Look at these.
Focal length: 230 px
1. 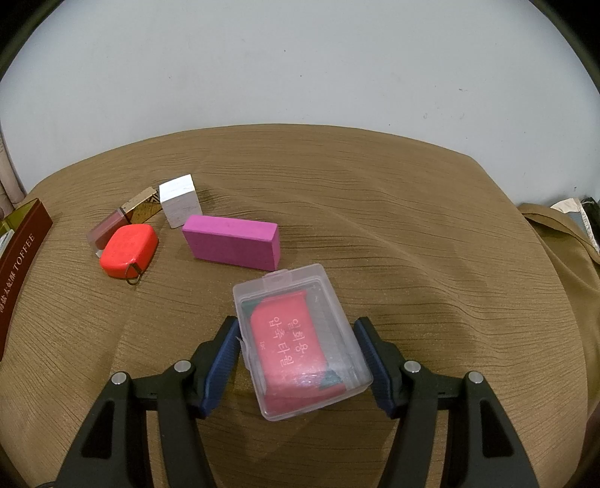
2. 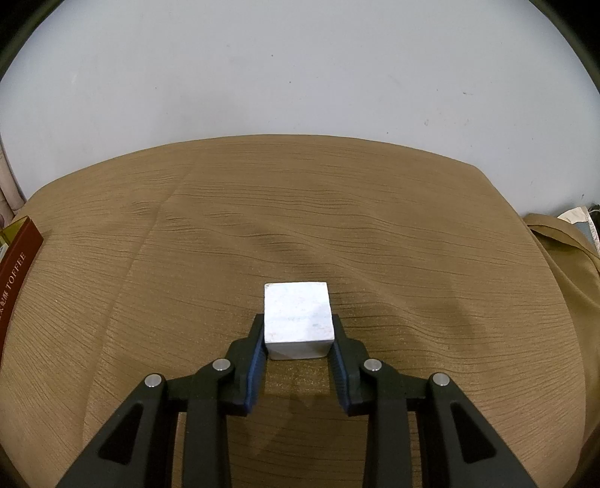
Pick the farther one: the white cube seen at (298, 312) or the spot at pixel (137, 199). spot at pixel (137, 199)
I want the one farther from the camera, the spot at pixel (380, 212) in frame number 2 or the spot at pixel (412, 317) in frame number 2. spot at pixel (380, 212) in frame number 2
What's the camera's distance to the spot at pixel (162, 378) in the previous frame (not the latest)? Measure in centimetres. 6.2
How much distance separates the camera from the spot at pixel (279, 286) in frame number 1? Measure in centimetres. 11.2
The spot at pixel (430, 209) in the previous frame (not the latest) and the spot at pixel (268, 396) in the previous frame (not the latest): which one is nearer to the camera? spot at pixel (268, 396) in the previous frame (not the latest)
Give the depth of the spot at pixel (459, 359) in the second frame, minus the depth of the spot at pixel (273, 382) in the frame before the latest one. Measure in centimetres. 2.5
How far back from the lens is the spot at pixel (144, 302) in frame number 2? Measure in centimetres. 14.1
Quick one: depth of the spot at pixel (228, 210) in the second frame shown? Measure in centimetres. 20.7
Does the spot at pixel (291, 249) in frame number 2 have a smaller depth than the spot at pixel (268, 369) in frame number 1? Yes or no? No.
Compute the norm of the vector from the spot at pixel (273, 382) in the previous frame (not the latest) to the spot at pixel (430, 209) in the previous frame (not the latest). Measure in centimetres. 19.6
